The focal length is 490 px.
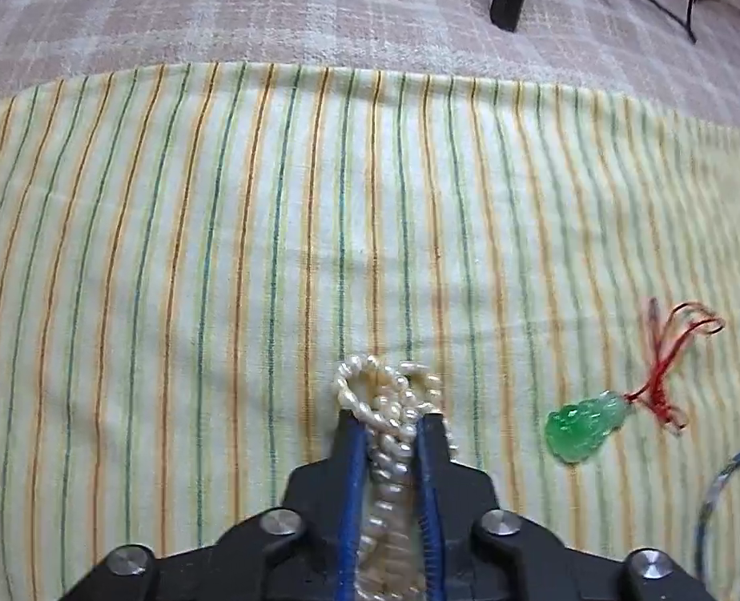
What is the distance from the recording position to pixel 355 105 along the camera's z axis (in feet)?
0.522

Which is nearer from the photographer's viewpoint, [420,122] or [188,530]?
[188,530]

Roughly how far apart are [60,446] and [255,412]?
0.054 m

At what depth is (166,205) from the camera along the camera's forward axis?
133 mm

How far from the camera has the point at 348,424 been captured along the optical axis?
4.42 inches

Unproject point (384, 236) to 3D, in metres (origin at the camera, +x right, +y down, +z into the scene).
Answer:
(0.004, -0.019, 0.143)

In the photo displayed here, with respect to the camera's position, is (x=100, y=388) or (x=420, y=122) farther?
(x=420, y=122)

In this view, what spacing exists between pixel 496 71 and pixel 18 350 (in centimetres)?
19.6

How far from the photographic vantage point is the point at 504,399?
0.132 meters

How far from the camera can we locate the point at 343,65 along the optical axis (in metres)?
0.165

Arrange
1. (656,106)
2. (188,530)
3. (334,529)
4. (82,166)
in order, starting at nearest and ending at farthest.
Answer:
(334,529), (188,530), (82,166), (656,106)

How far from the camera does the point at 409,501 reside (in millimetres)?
111

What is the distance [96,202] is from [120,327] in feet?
0.133

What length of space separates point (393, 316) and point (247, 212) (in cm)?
5.1

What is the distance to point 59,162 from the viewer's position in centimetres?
13.0

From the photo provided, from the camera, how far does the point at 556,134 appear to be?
6.85 inches

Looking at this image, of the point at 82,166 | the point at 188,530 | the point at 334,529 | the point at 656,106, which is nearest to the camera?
the point at 334,529

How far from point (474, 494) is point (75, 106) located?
0.547ft

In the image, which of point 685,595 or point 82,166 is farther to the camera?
point 82,166

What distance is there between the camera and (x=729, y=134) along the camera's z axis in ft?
0.691

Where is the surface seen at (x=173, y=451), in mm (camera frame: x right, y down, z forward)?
(-49, 37, 111)

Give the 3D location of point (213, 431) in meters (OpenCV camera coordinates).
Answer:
(-0.039, 0.032, 0.115)

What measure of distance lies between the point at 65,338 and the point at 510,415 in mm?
124
